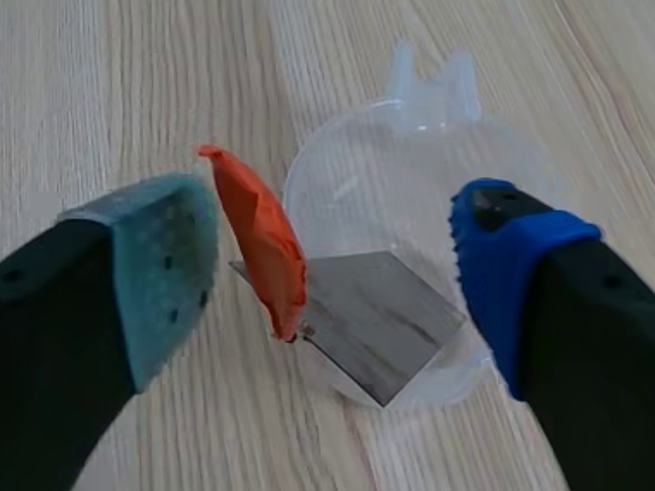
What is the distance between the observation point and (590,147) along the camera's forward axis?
339mm

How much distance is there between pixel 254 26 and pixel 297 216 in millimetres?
183

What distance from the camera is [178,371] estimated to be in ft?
0.854

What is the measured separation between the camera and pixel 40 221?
0.282m

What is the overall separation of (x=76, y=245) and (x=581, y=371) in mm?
79

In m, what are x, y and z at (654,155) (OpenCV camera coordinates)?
(0.174, -0.047, 0.342)

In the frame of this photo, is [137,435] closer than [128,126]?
Yes

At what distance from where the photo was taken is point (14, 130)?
30.0 cm

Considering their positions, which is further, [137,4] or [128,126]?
[137,4]

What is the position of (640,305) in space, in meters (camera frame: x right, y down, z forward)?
(0.043, 0.008, 0.089)

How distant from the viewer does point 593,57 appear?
0.371 m

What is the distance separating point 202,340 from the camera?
0.267 metres

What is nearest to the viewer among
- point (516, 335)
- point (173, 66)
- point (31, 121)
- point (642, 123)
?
point (516, 335)

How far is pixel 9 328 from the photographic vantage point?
0.304 ft

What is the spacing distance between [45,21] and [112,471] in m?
0.214

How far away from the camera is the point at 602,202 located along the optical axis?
323 millimetres

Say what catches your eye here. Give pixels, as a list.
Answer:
- grey metal sheet (373, 323)
- orange-red scrap (264, 235)

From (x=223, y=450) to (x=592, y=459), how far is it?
174 millimetres
